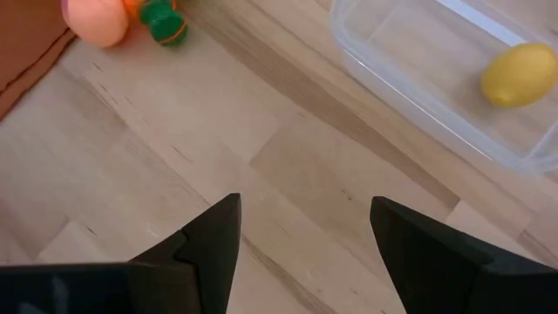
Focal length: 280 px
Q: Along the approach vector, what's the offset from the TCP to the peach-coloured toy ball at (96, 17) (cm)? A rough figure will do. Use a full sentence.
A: The peach-coloured toy ball at (96, 17) lies ahead of the gripper tips, along the gripper axis, by 16 cm.
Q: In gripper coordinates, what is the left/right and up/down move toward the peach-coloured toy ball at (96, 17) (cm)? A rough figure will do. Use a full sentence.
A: The sideways and vertical offset from the gripper's axis to the peach-coloured toy ball at (96, 17) is 16 cm left and 8 cm up.
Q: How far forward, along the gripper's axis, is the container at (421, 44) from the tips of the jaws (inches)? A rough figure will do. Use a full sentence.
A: The forward distance from the fingertips along the tool axis to the container at (421, 44) is 7 in.
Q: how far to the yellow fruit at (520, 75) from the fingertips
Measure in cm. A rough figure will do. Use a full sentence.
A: The distance separating the yellow fruit at (520, 75) from the fingertips is 21 cm.
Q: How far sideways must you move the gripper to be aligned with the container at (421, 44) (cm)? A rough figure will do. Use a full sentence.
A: Relative to the jaws, the side-to-side position of the container at (421, 44) is 12 cm right.
